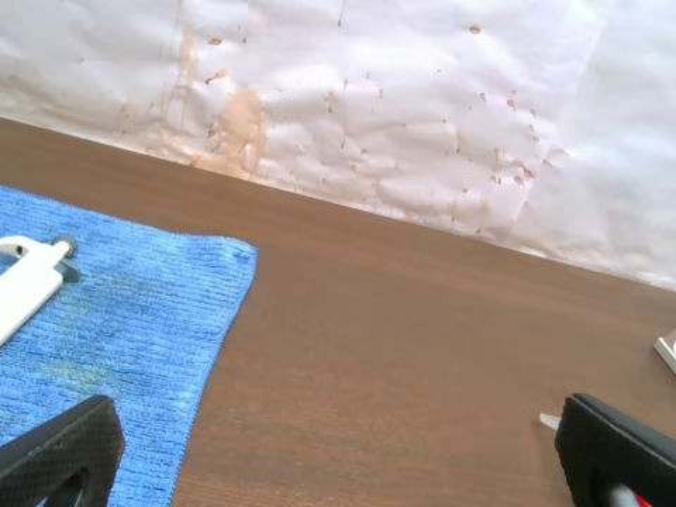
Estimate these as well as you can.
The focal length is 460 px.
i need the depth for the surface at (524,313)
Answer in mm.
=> 503 millimeters
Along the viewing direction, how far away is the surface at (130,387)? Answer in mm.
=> 285 millimeters
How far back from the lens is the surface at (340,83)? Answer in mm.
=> 561 millimeters
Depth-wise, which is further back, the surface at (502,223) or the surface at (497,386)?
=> the surface at (502,223)
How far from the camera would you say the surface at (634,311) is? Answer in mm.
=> 580 millimeters
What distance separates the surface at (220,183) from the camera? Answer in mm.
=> 577 millimeters
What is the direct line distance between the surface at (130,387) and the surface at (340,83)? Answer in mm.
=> 425 millimeters
